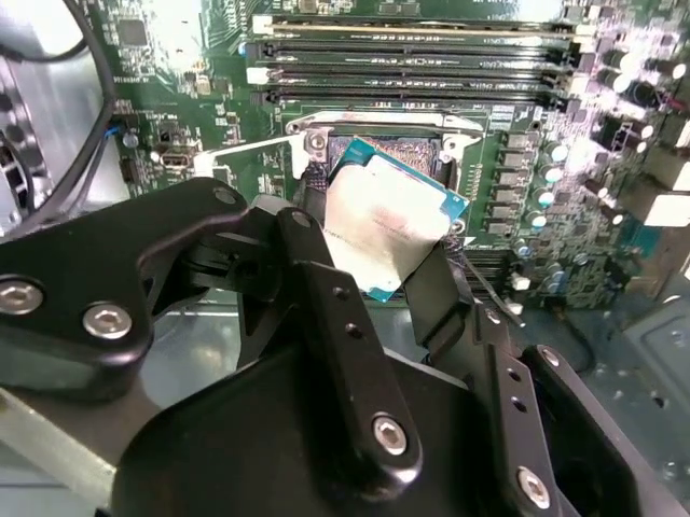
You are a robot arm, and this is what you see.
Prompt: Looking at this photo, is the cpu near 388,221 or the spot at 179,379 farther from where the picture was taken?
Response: spot at 179,379

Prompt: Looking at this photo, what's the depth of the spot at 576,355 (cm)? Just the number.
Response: 25.2

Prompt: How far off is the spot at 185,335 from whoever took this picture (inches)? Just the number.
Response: 10.4

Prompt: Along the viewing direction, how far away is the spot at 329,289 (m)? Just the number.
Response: 0.085

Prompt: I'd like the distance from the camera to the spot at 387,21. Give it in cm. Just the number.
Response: 19.5

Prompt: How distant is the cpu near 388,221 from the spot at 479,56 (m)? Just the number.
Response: 0.114

